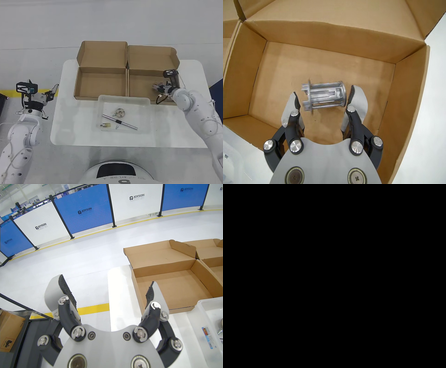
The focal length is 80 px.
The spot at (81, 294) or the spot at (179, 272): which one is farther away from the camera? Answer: The spot at (81, 294)
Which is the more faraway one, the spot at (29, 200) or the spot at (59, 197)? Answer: The spot at (29, 200)
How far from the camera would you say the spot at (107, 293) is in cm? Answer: 118 cm
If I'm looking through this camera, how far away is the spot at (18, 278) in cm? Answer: 187 cm
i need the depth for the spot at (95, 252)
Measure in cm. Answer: 185 cm
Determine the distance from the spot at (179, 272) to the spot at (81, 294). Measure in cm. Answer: 115 cm
